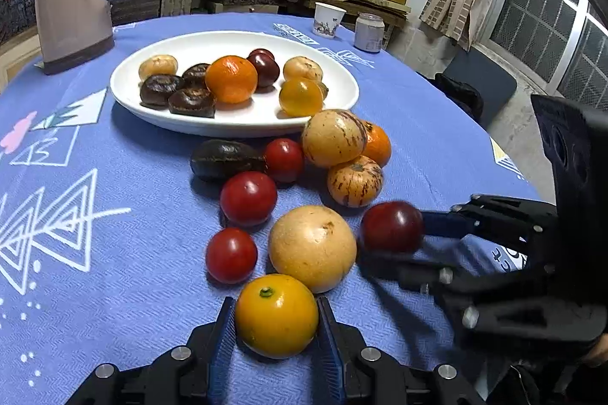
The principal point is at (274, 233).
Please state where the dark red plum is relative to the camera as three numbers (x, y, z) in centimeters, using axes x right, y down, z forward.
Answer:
[6.4, -0.7, 13.6]
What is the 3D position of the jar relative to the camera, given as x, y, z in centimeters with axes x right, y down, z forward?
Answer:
[20.3, -44.9, 41.2]
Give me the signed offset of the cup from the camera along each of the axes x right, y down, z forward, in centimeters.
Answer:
[11.8, -49.1, 42.6]
